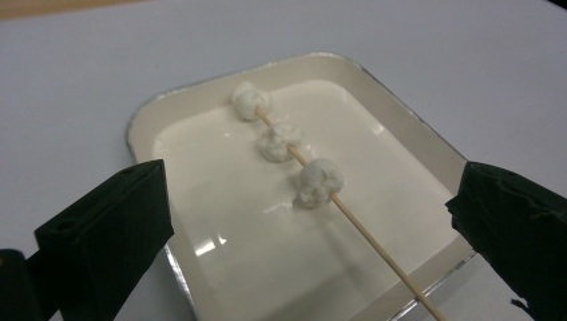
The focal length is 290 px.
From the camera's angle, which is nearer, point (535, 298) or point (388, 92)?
point (535, 298)

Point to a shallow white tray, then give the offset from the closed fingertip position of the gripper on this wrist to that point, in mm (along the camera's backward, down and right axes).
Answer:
(415, 126), offset (-56, -26, 67)

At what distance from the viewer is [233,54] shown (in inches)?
8.66

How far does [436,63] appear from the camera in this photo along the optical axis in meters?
0.24

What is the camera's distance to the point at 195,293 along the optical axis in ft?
0.35

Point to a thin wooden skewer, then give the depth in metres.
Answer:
(364, 226), 0.143 metres

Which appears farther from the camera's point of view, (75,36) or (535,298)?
(75,36)

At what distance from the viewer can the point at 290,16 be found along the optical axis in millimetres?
263

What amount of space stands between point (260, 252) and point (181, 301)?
37 mm

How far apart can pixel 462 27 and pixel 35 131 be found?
36.3 centimetres

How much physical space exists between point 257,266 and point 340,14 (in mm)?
249

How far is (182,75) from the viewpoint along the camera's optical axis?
0.652 feet

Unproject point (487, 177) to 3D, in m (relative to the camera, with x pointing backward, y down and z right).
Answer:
(-0.074, 0.004, 0.053)

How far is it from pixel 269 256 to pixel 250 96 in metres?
0.10

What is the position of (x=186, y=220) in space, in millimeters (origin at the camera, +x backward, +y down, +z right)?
(-135, 28, -45)

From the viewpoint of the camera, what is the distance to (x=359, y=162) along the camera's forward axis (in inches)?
6.56

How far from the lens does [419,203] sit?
6.06 inches

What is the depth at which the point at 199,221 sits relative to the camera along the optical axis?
13.6 cm

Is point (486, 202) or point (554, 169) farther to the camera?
point (554, 169)
